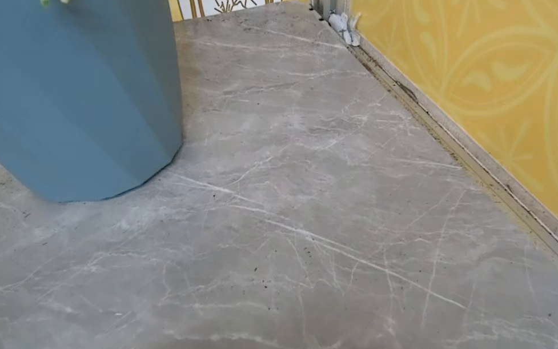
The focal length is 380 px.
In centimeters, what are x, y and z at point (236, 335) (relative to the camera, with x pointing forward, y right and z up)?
(18.7, -2.0, -7.5)

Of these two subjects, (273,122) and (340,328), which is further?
(273,122)

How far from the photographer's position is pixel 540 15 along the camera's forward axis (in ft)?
0.884

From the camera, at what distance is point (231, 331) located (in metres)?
0.188

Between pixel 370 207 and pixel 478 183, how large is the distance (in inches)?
3.21

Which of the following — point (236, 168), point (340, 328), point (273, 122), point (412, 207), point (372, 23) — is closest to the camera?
point (340, 328)

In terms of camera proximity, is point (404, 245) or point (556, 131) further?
point (556, 131)

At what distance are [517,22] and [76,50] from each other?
0.292 metres

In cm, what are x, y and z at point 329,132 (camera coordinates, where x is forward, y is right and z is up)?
(29.9, 4.1, 2.9)

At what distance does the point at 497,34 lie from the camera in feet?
0.997

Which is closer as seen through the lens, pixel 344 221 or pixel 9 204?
pixel 344 221

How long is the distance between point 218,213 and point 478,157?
245 mm

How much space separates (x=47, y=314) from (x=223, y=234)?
0.318 feet

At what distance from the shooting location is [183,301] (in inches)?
7.94

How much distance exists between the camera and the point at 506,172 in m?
0.324

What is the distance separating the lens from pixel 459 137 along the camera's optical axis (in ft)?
1.182

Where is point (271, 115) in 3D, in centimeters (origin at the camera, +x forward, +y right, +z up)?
(31.7, -0.5, 4.3)

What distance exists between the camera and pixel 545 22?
10.51 inches

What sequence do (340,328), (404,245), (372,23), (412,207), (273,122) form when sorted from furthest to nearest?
(372,23) → (273,122) → (412,207) → (404,245) → (340,328)

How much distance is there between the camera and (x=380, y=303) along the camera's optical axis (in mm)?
194

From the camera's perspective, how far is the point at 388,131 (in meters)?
0.298

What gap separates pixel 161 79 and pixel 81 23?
57 mm

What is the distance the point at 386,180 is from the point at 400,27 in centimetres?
21.6
